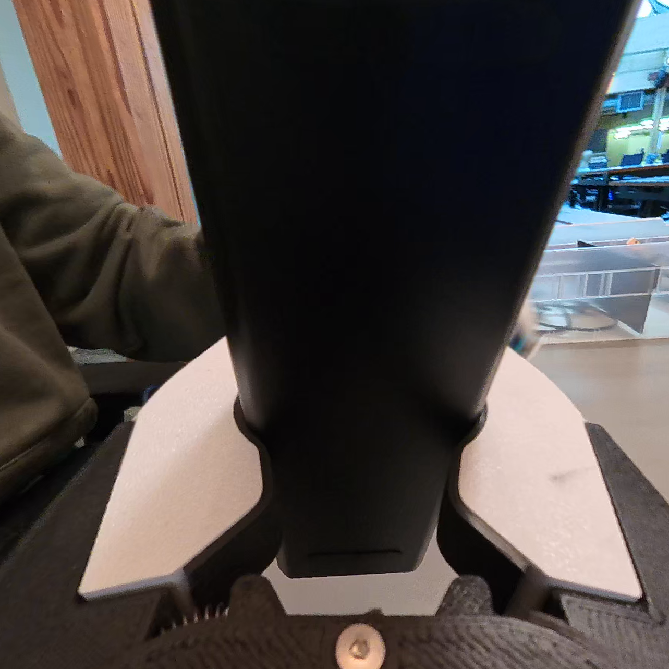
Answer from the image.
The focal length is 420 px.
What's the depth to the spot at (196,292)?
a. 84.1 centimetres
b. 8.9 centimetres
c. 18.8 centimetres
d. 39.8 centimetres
d
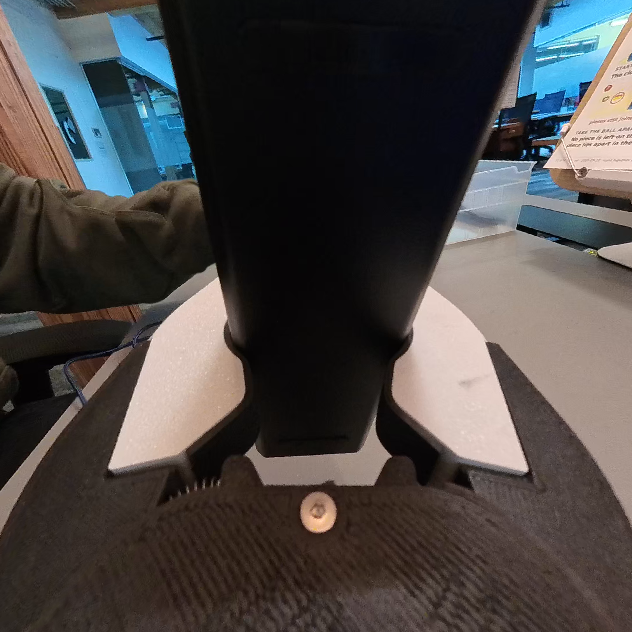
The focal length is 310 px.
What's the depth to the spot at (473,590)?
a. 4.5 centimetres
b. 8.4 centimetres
a
